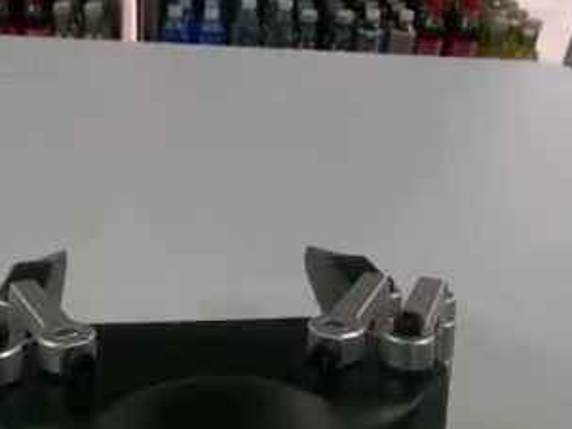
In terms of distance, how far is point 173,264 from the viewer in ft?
1.109

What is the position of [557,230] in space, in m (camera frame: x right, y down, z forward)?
(0.163, 0.009, 0.409)

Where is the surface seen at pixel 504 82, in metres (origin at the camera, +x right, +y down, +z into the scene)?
(0.192, -0.119, 0.583)

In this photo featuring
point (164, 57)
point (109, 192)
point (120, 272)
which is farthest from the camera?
point (164, 57)

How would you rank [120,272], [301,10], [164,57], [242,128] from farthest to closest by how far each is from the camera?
[301,10] > [164,57] > [242,128] > [120,272]

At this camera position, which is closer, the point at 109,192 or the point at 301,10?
the point at 109,192

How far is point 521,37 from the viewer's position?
1.472 metres

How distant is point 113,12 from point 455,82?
3.351ft

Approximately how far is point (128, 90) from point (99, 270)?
221 mm

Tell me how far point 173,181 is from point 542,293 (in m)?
0.222

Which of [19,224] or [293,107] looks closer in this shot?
[19,224]

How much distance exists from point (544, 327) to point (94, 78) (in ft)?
1.238

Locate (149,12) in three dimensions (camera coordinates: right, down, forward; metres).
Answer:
(-0.297, -0.439, 1.316)

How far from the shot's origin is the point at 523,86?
0.579 metres

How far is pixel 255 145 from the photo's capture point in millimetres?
451

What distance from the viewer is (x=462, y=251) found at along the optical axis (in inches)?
15.01

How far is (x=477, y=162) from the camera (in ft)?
1.530

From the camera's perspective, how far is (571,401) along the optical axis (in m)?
0.300

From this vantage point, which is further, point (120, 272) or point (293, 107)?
point (293, 107)

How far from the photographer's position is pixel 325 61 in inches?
22.97

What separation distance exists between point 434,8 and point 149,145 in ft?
3.779

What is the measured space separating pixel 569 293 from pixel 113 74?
0.374m

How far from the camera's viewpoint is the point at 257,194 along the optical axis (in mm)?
402
